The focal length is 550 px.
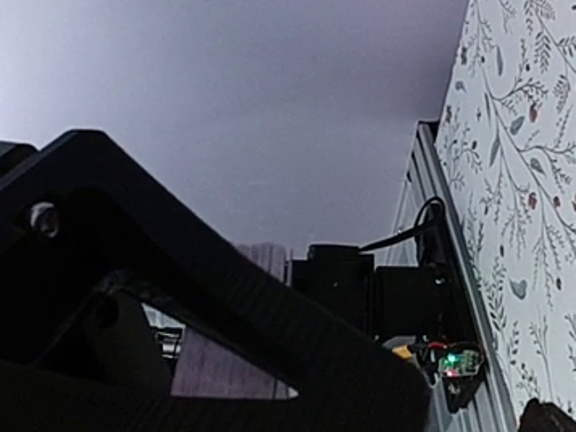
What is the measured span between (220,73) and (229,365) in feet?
1.747

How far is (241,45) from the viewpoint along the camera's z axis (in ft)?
1.815

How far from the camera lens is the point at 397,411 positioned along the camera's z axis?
0.199 feet

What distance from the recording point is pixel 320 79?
1.900 ft

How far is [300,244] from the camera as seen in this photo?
757mm

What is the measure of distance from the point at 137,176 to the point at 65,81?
0.561m

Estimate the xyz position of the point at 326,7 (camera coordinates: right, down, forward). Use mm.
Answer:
(37, -208, 521)

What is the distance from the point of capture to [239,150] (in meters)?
0.647

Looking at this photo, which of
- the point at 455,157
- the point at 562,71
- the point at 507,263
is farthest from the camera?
the point at 455,157

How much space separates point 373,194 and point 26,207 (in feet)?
2.065

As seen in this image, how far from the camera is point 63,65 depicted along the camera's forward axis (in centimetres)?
56.8

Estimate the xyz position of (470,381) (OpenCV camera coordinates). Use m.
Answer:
(0.137, 0.129, 0.395)

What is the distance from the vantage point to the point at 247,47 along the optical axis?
55.5 cm

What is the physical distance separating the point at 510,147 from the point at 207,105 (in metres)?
0.356

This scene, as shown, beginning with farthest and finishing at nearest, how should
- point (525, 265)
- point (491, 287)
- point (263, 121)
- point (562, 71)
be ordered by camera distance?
point (263, 121), point (491, 287), point (525, 265), point (562, 71)

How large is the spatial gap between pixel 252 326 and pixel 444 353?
1.247 ft

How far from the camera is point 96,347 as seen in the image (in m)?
0.103

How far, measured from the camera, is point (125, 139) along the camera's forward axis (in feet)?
2.092

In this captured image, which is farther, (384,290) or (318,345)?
(384,290)

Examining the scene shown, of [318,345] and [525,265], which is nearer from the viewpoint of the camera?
[318,345]

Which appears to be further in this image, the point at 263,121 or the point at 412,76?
the point at 263,121

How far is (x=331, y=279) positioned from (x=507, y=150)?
16.8cm

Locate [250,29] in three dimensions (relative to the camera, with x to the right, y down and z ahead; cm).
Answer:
(-3.9, -19.0, 54.1)
